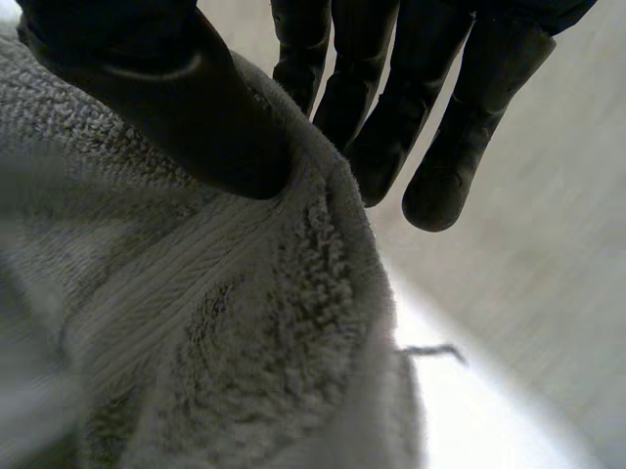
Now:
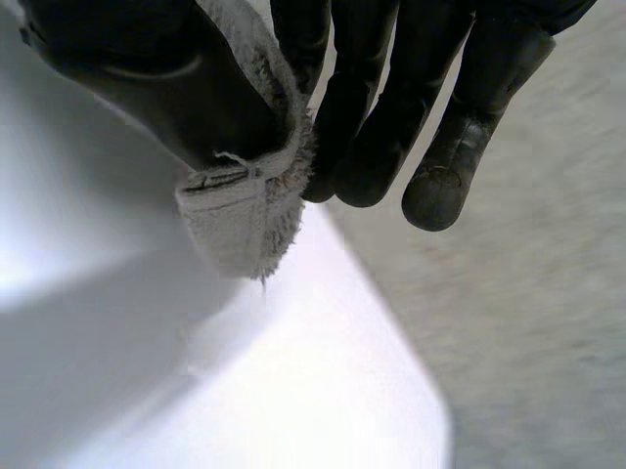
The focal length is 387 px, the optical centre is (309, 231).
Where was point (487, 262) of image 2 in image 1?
[568, 298]
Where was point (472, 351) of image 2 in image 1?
[581, 393]
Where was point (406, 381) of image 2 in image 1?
[522, 442]
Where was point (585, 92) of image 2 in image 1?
[616, 118]
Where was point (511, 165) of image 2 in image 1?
[563, 200]
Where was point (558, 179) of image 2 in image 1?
[615, 203]
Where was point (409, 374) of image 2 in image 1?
[522, 434]
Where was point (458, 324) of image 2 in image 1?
[556, 368]
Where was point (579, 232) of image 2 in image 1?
out of view
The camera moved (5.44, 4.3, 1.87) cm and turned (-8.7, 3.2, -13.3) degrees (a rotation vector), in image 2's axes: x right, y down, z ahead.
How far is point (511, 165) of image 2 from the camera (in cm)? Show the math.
Same point in image 1: (563, 200)
Lens distortion: small
Without the rotation = (563, 200) rotated by (8.7, -3.2, 13.3) degrees = (543, 199)
Parallax in y = 199 - 165 = 34 px
Pixels from centre = 199 - 231 = -32 px
Depth = (focal length * move down - pixels from centre * move ahead) / parallax = (387 * 4.3 - (-32) * 1.87) / 34 = (1664.1 - (-59.84)) / 34 = 1723.94 / 34 = 50.7 cm
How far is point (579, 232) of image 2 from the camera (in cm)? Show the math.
Same point in image 1: out of view, so can't triangulate
Depth: about 48.8 cm
